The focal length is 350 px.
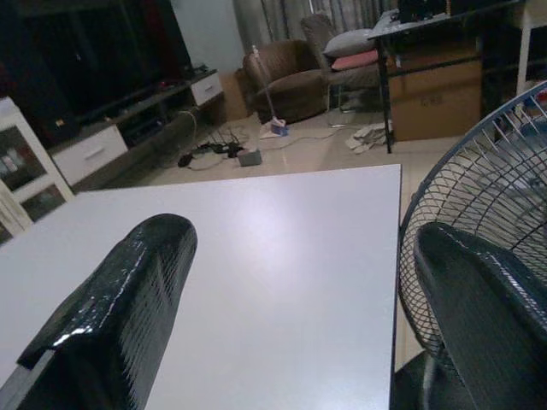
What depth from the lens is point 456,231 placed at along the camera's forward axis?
8.6 centimetres

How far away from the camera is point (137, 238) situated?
80mm

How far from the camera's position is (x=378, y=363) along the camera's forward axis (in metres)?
0.265

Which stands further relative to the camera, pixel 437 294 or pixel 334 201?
pixel 334 201

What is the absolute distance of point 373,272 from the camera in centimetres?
34.4

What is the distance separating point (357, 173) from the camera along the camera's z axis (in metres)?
0.503

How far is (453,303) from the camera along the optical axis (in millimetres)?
82

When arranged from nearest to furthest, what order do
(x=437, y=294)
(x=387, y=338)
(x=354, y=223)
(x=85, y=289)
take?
(x=85, y=289), (x=437, y=294), (x=387, y=338), (x=354, y=223)

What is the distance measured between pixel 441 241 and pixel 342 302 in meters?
0.251

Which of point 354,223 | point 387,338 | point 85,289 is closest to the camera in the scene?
point 85,289

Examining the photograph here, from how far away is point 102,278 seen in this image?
66 millimetres

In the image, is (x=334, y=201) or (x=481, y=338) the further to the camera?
(x=334, y=201)

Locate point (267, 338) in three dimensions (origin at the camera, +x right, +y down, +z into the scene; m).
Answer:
(-0.008, 0.120, 0.309)

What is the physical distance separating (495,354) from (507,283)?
0.58 inches

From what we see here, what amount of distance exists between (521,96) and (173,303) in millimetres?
329

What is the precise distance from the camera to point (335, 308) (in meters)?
0.320

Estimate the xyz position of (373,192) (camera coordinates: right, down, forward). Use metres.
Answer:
(0.125, -0.015, 0.449)

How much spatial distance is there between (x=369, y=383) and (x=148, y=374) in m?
0.226

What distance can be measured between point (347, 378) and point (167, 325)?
22.1 centimetres

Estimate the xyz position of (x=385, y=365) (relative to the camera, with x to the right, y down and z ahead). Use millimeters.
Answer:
(83, 122, 262)

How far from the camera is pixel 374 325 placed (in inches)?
11.61

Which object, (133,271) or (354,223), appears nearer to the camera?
(133,271)

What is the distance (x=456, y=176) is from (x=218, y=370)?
0.290 metres
